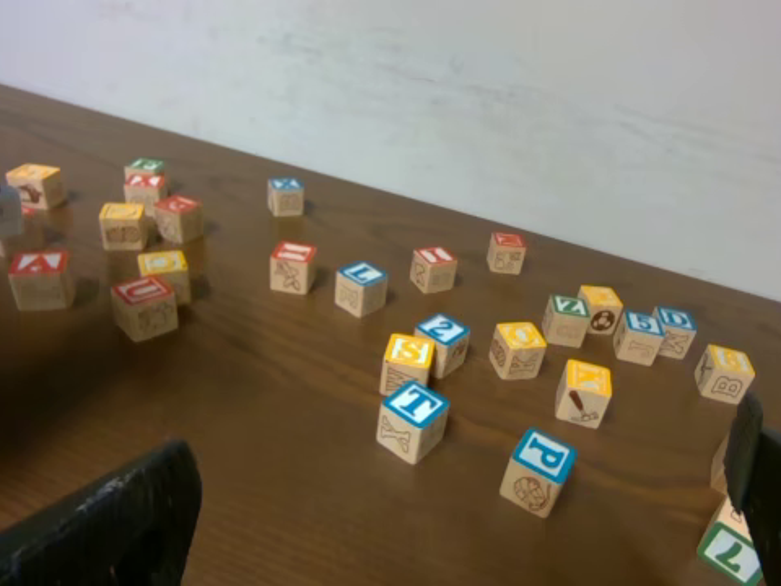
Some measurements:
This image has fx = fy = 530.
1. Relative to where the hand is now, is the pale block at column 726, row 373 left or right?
right
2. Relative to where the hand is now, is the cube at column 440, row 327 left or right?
left
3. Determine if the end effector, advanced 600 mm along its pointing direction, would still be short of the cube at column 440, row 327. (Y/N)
N
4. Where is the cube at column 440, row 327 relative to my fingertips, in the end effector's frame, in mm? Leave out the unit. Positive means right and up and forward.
-15, -108, 257
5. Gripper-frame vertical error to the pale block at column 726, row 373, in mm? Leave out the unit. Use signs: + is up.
-154
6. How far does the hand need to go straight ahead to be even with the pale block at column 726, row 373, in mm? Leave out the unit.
270
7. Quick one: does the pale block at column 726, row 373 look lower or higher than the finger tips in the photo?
higher
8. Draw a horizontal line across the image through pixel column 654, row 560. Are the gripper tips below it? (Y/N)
N
